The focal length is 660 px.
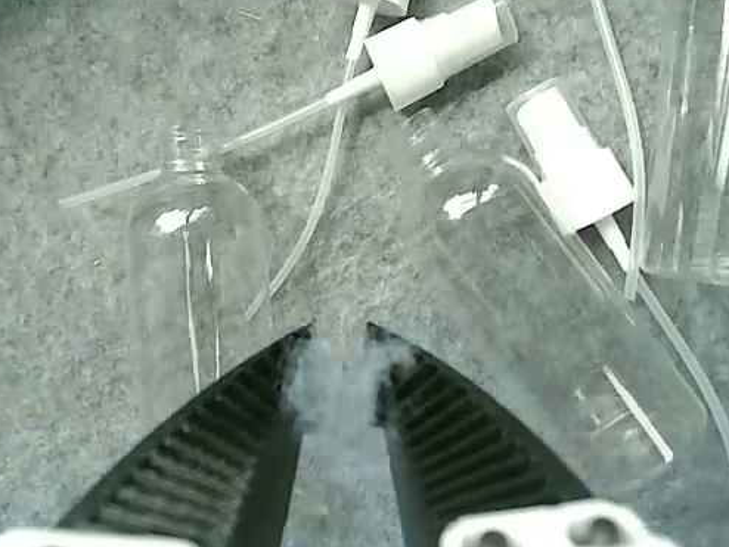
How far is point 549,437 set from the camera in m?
0.212

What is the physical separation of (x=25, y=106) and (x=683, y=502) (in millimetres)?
252

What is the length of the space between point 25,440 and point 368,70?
0.583 feet

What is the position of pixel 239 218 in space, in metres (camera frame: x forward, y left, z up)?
(0.206, 0.039, 0.017)

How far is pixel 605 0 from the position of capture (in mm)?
199

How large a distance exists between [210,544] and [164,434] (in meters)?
0.025

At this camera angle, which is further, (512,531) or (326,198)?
(326,198)

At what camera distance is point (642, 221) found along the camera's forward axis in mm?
202

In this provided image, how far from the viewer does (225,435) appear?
104 mm

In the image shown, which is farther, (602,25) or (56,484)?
(56,484)

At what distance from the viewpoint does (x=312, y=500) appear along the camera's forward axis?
22.6cm

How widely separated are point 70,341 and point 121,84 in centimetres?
9.1

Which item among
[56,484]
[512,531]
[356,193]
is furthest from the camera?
[56,484]

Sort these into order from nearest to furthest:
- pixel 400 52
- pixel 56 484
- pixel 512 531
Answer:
1. pixel 512 531
2. pixel 400 52
3. pixel 56 484

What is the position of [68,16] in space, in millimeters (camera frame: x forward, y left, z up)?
(226, 102, 89)

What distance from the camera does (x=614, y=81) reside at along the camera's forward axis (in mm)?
200

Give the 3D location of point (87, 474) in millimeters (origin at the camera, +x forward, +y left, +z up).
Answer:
(238, 98, -71)

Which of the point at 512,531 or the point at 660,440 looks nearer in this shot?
the point at 512,531

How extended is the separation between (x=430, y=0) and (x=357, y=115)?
42 mm

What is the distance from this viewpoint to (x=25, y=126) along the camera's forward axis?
0.231 m

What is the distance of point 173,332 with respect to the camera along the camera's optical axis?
0.229 metres

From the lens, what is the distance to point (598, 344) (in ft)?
0.679

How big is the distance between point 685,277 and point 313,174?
4.66 inches
